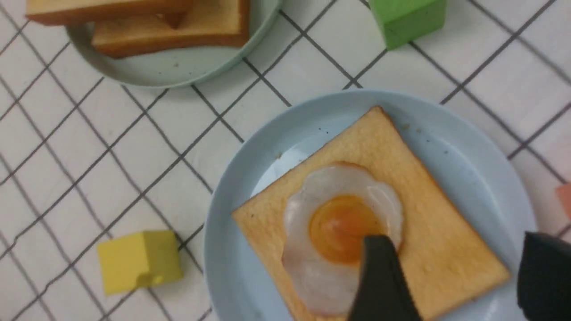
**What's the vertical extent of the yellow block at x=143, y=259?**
3.3cm

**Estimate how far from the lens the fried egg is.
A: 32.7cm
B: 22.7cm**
B

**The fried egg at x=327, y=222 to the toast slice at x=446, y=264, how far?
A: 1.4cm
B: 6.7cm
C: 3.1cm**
B

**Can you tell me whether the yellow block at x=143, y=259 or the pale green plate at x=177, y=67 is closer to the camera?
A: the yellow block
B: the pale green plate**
A

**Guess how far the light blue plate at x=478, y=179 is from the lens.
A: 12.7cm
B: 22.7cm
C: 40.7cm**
B

